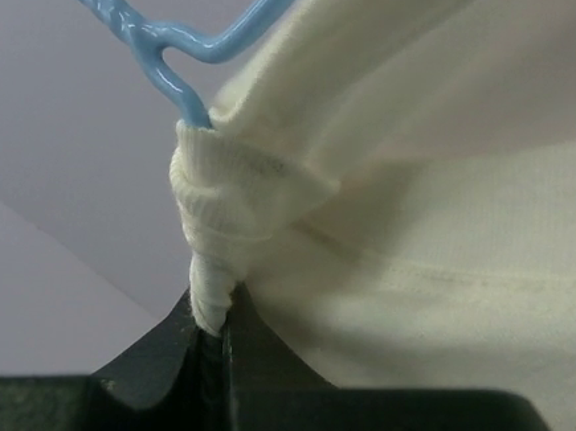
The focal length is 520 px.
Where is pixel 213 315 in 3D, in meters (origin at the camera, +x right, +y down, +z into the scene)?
(-0.016, 0.021, 0.107)

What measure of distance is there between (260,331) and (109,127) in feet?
1.807

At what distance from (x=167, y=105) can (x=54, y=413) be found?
22.40 inches

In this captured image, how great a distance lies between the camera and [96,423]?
3.9 centimetres

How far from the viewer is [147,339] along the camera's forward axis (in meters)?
0.095

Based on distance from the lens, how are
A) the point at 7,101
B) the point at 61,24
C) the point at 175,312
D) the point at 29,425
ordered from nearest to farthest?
the point at 29,425 → the point at 175,312 → the point at 61,24 → the point at 7,101

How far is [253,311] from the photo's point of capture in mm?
114

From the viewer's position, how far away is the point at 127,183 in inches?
25.08

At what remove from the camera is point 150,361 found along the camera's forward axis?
3.33 inches

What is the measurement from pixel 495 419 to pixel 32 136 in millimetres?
677

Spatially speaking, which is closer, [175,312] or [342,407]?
[342,407]

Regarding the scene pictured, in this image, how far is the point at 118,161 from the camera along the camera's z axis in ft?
2.036

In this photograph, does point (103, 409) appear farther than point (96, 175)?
No

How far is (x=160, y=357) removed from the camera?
3.38 inches

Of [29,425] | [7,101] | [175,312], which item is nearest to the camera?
[29,425]

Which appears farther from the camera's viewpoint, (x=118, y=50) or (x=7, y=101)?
(x=7, y=101)

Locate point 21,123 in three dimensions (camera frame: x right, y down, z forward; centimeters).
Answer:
(-32.5, -11.3, 60.5)

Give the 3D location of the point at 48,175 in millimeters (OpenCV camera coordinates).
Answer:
(-310, -53, 644)

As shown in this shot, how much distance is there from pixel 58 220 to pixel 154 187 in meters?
0.159

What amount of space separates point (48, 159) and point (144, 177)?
128 millimetres

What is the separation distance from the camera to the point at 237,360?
8.6 cm

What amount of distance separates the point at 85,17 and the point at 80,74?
6.5 cm

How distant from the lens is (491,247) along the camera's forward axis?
14.4cm
